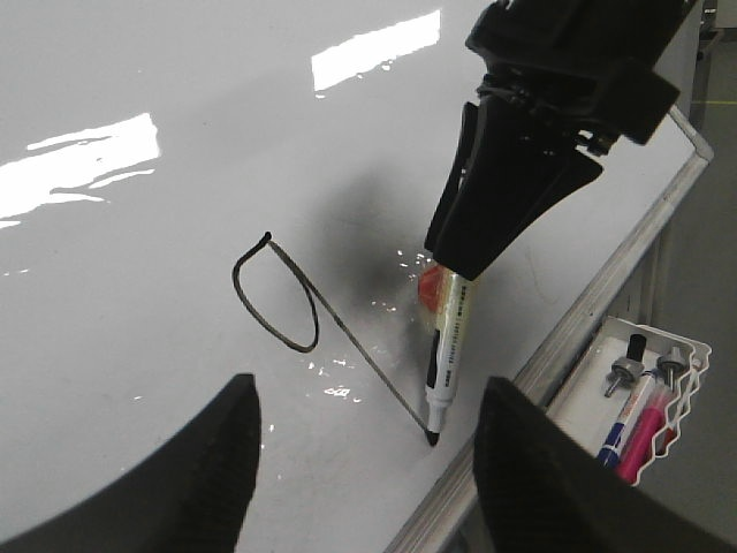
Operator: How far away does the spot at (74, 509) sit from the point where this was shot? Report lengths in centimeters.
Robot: about 6.7 centimeters
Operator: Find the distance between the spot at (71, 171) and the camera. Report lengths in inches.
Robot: about 9.5 inches
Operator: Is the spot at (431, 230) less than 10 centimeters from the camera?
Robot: nope
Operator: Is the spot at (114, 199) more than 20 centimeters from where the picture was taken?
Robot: yep
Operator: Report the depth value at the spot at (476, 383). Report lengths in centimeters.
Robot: about 31.0 centimeters
